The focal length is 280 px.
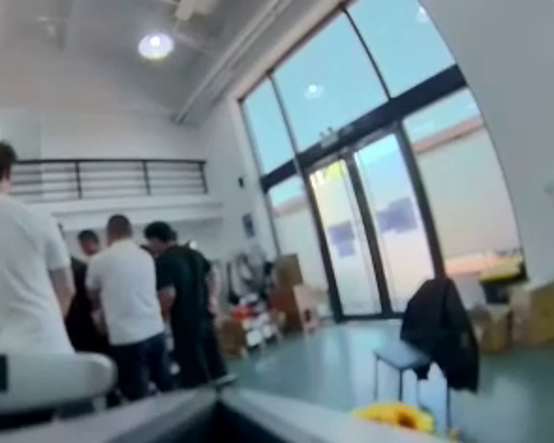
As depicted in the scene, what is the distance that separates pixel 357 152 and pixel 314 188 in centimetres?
87.5

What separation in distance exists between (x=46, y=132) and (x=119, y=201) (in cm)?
190.7

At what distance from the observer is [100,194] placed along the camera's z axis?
4.252 m

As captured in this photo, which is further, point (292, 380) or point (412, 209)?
point (412, 209)

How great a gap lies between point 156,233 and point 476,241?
10.509 feet

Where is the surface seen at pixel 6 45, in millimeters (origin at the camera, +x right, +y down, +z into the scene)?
(-4901, -3634, 3444)

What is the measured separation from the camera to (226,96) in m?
5.275

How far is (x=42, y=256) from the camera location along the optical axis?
0.775 metres

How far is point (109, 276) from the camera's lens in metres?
1.461

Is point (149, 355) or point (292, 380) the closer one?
point (149, 355)

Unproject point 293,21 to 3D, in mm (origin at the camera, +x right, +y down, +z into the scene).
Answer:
(362, -3054, 3956)

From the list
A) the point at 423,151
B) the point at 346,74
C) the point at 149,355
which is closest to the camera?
the point at 149,355

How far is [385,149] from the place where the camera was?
365.9 centimetres

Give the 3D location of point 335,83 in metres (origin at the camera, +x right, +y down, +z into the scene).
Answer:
(0.906, -2.046, 4.096)

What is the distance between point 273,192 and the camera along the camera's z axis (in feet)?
16.769

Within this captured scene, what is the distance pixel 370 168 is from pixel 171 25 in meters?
4.522

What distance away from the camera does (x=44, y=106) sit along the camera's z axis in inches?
151.83

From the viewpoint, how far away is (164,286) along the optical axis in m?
1.747

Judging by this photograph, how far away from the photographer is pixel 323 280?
4375mm

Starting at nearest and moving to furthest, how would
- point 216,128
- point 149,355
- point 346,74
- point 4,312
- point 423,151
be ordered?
point 4,312
point 149,355
point 423,151
point 346,74
point 216,128

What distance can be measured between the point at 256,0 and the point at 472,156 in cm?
385.2

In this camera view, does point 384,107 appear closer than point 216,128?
Yes

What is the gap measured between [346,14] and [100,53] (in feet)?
15.381
